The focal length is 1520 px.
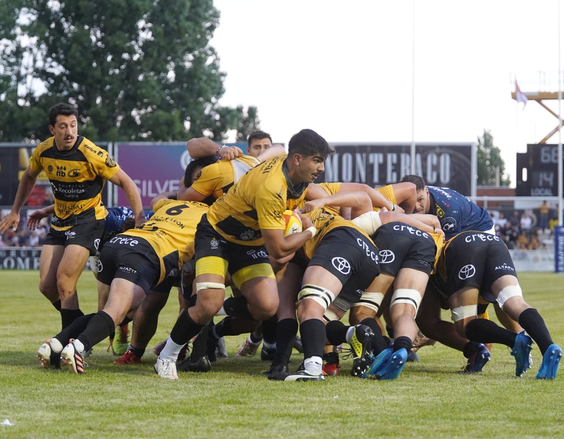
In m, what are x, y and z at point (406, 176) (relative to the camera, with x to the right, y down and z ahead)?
(1.24, -0.43, 15.05)

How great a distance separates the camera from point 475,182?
57.0 metres

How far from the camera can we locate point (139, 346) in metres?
13.0

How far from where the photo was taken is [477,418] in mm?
8000

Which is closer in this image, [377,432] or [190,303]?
[377,432]

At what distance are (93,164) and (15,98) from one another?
62.1 meters

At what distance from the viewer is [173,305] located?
28328mm

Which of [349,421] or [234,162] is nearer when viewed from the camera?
[349,421]

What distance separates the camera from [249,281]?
37.9ft

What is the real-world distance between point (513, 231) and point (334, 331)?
170ft

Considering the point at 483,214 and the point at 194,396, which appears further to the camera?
the point at 483,214

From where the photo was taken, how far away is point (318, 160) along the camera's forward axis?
10.6 meters

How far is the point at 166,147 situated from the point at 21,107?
20.9 metres

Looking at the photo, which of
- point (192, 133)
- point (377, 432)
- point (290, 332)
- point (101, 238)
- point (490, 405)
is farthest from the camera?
point (192, 133)

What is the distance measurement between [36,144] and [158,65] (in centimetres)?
1792

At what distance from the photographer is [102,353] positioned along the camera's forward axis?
14.7m

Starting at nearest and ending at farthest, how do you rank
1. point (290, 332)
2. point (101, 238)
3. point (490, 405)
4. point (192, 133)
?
1. point (490, 405)
2. point (290, 332)
3. point (101, 238)
4. point (192, 133)

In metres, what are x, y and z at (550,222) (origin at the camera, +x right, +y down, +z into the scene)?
(11.53, 0.15, 65.06)

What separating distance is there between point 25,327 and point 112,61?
57888mm

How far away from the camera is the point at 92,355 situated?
14062mm

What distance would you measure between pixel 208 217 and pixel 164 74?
6751 centimetres

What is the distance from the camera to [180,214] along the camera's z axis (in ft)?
41.6

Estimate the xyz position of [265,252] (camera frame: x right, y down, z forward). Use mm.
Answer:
(-125, 255, 11805)
